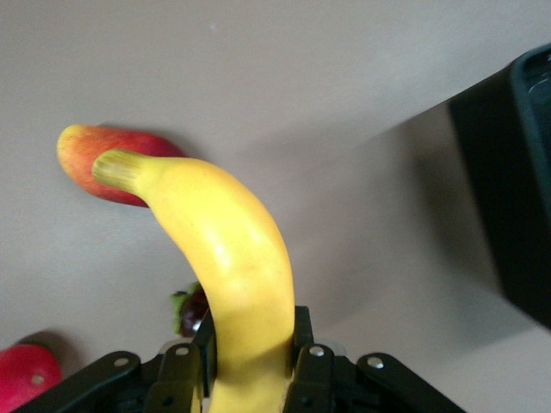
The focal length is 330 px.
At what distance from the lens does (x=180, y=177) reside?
13.6 cm

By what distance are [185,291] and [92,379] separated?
241mm

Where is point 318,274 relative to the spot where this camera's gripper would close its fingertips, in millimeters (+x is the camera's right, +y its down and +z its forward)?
(51, 3, 174)

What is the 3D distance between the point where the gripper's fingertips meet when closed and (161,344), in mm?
223

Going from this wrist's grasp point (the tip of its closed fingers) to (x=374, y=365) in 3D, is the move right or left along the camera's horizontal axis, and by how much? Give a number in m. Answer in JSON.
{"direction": "right", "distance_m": 0.041}

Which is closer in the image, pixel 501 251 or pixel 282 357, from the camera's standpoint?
pixel 282 357

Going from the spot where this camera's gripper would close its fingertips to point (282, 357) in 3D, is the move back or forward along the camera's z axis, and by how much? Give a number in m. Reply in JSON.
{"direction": "back", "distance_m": 0.029}

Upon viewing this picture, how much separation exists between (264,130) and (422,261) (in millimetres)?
207

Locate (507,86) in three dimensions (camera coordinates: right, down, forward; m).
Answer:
(0.166, -0.089, 0.239)

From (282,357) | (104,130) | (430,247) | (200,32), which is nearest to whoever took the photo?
(282,357)

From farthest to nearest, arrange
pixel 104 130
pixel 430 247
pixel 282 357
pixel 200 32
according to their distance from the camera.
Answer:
pixel 430 247
pixel 200 32
pixel 104 130
pixel 282 357

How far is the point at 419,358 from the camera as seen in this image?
35.4cm

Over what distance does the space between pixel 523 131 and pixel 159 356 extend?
271mm

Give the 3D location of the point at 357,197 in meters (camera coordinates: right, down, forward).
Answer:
(0.078, -0.013, 0.329)

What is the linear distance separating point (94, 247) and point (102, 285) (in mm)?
39

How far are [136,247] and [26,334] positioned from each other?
0.486 feet

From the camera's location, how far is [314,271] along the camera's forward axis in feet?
1.11

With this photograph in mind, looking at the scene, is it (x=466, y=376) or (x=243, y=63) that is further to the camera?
(x=466, y=376)

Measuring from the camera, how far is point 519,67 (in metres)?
0.23

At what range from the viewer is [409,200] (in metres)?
0.33

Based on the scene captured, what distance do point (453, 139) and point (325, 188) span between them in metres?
0.13

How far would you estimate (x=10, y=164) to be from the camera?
31.6cm

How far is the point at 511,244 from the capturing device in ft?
0.97

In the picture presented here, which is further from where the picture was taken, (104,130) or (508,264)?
(508,264)

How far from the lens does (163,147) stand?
0.906ft

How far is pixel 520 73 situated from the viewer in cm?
23.1

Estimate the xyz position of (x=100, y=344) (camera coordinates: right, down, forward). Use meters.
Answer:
(-0.183, 0.139, 0.341)
